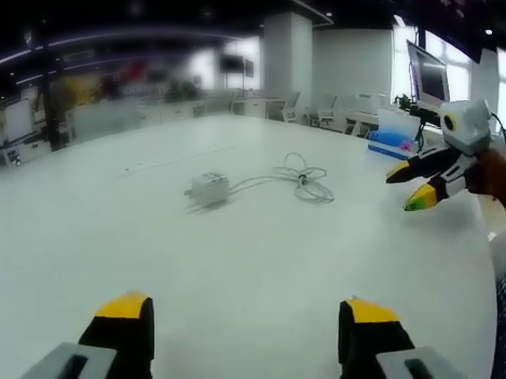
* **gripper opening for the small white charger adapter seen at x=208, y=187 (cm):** 5.4
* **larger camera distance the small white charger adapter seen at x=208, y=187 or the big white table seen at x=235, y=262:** small white charger adapter
